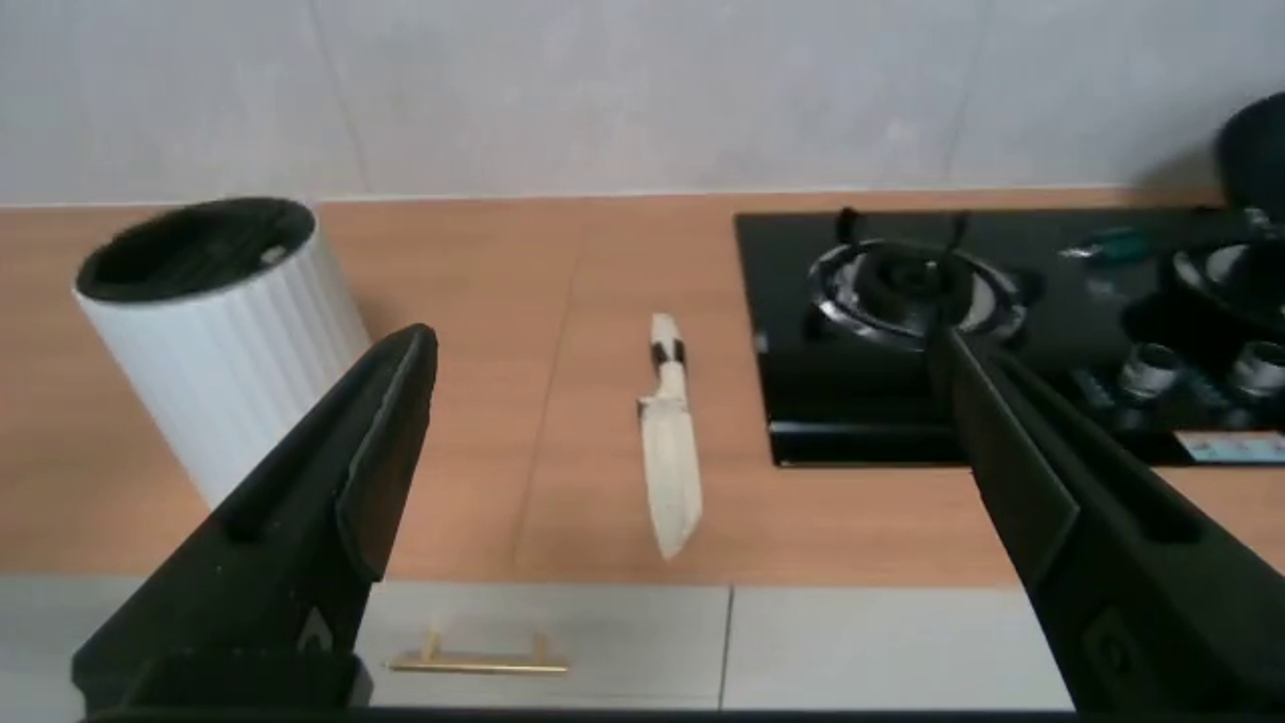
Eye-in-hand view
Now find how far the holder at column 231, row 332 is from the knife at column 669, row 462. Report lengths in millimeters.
I'd say 308 mm.
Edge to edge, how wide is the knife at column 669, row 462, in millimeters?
It's about 42 mm across.
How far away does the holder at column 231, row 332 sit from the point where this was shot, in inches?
The camera is 15.2 in from the holder at column 231, row 332.
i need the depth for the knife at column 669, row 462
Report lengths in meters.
The camera is 0.512 m from the knife at column 669, row 462.
